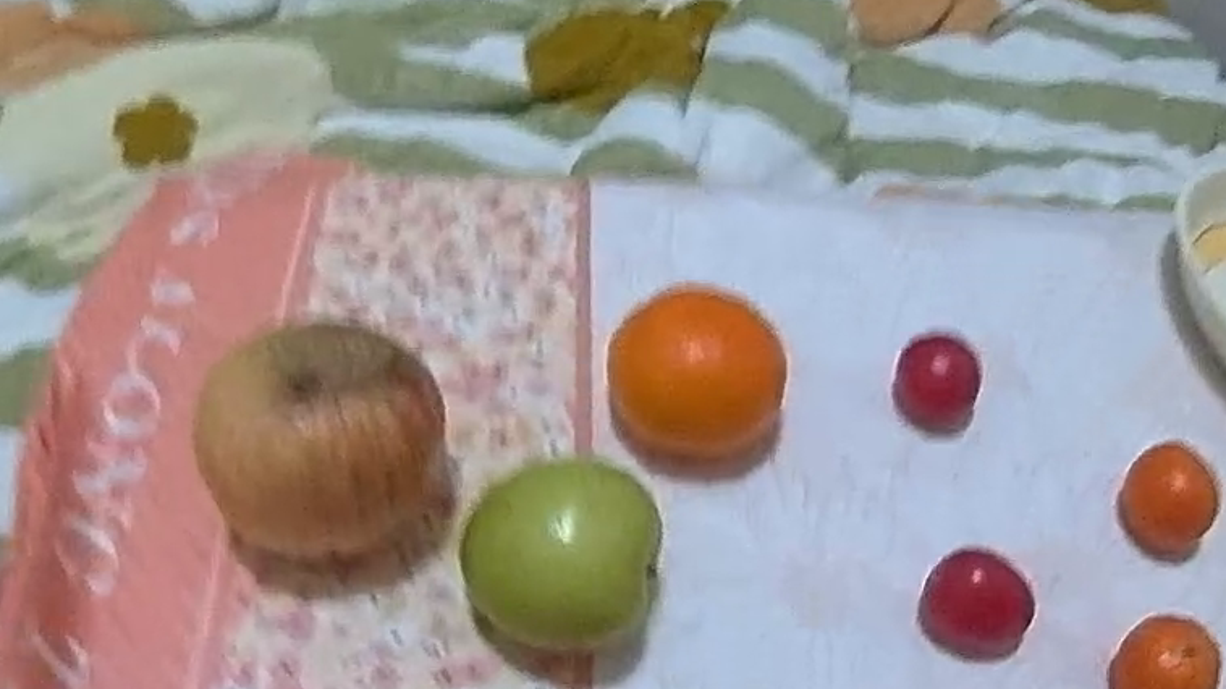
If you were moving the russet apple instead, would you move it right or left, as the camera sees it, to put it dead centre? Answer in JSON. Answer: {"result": "right"}
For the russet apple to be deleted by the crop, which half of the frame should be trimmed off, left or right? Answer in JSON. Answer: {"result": "left"}
